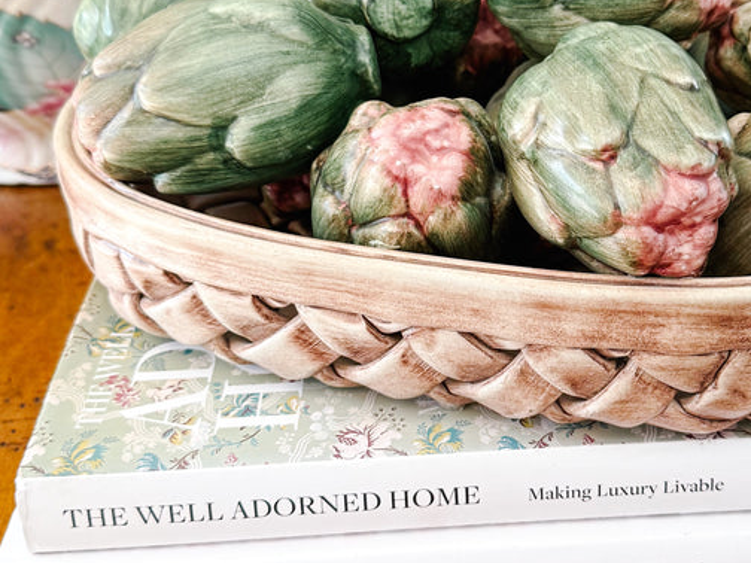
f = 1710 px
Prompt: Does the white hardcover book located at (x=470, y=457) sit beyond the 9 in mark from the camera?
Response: yes

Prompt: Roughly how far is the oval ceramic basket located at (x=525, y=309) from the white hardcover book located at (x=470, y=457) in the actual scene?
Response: around 5.3 cm

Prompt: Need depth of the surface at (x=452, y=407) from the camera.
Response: around 51.6 cm

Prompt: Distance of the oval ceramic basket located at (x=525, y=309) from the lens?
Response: around 47.2 cm

